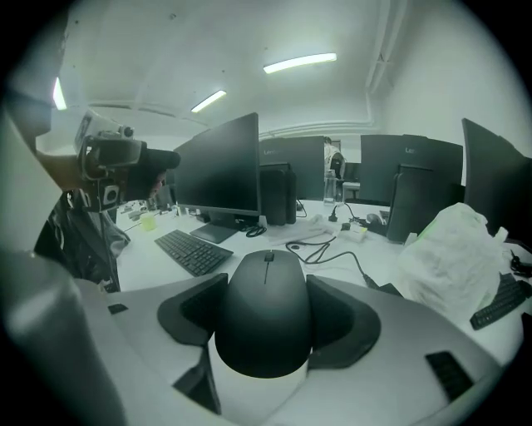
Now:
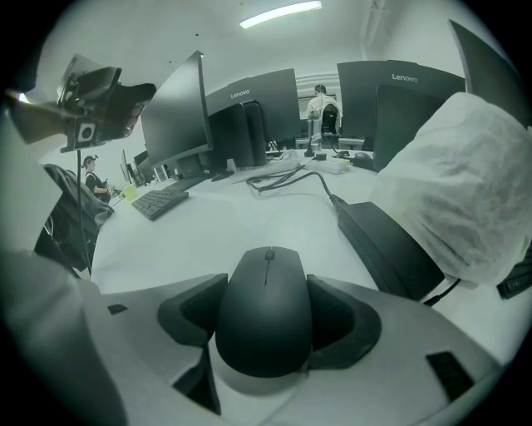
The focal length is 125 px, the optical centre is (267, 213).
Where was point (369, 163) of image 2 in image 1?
[381, 228]
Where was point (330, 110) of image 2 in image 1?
[337, 158]
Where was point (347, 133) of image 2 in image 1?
[362, 196]
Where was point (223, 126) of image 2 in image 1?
[261, 186]
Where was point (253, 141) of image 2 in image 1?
[288, 206]
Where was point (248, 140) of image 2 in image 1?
[283, 203]
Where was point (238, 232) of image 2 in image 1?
hidden
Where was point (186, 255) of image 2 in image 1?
hidden
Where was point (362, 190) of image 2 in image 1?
[381, 263]
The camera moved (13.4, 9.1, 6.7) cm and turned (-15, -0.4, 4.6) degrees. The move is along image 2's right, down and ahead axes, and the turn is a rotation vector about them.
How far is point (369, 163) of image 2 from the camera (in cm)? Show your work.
In image 1: (381, 228)
Lens distortion: too large to triangulate
Depth by eye ≈ 35.3 cm
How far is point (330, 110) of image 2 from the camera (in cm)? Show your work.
In image 1: (337, 158)
Lens distortion: too large to triangulate
Depth by eye ≈ 149.2 cm
